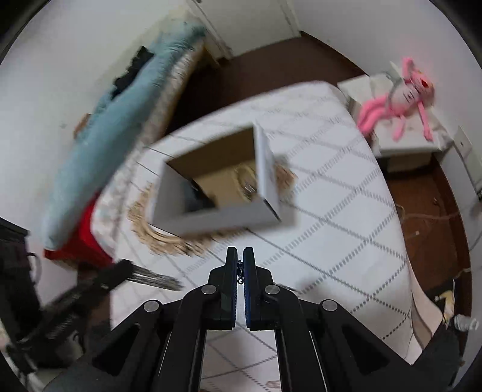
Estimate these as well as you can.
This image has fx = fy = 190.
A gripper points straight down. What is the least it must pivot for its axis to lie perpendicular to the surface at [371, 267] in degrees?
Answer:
0
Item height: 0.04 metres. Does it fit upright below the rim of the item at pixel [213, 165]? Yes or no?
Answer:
yes
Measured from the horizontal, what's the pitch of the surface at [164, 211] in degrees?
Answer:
90
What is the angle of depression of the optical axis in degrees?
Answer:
53
